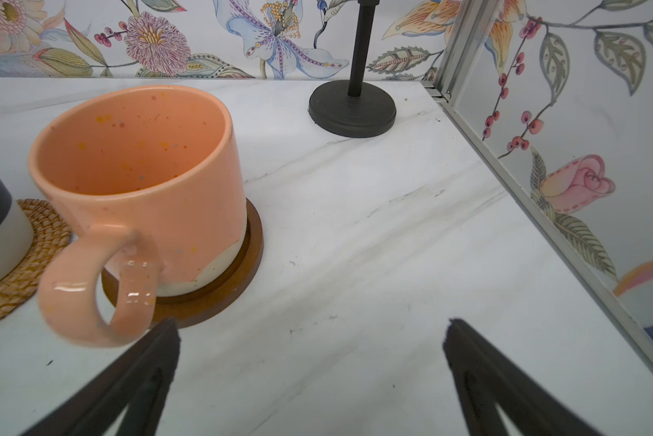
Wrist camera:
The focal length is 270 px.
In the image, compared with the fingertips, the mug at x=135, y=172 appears higher.
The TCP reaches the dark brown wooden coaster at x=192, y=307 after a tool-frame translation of 7.5 cm left, 5.1 cm down and 5.6 cm forward.
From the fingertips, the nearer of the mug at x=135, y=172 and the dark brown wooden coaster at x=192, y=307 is the dark brown wooden coaster.
